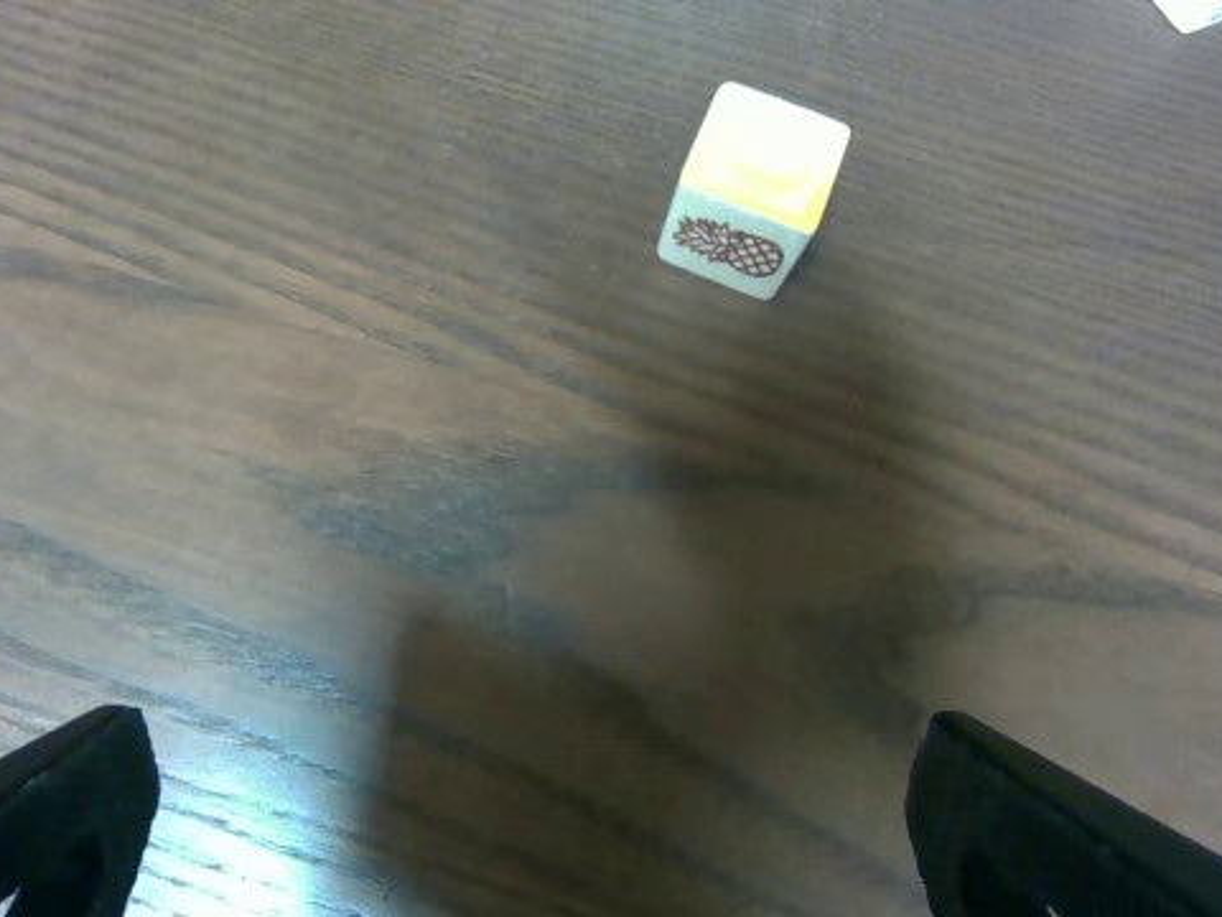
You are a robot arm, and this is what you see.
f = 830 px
Please work out how wide the plain pale cube located at x=765, y=156 is. Measure in cm. A rough figure will do.
roughly 3 cm
Estimate how far from the lens the plain pale cube located at x=765, y=156 is. Measure in cm. A rough figure will do.
roughly 17 cm
